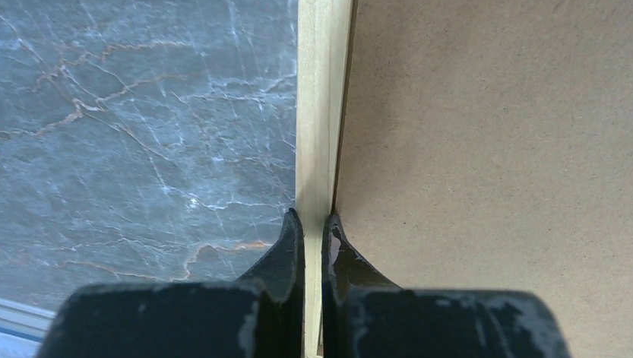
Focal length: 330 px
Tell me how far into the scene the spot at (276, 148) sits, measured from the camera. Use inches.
I'd say 5.7 in.
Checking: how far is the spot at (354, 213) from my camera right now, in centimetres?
Looks like 15.7 cm.
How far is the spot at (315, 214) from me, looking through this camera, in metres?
Estimated at 0.143 m.
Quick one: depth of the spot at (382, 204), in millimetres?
151 mm, roughly.
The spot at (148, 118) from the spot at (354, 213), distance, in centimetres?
Best guess: 10.4 cm.
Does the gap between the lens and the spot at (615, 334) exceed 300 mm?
No
